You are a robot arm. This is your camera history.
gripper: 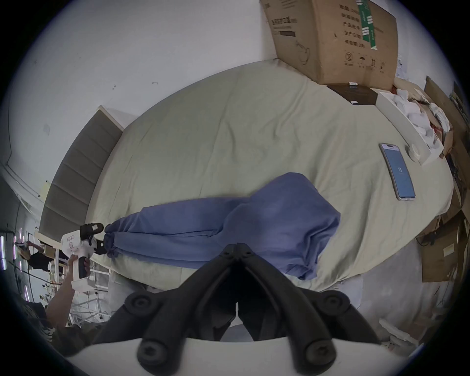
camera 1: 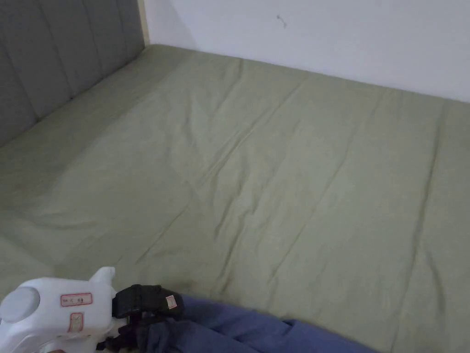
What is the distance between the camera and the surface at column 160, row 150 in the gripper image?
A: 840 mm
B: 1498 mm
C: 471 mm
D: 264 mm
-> C
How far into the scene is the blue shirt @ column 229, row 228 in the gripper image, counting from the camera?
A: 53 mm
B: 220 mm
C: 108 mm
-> B
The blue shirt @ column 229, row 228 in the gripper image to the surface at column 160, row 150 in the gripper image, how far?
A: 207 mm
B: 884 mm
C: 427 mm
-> C
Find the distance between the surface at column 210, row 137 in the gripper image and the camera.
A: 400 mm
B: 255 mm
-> A
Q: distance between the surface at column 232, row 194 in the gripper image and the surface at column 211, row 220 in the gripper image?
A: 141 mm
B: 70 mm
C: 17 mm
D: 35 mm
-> B
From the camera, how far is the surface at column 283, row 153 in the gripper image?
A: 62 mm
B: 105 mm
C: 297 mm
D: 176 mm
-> C
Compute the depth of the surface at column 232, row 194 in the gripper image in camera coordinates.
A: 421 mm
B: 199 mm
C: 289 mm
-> C
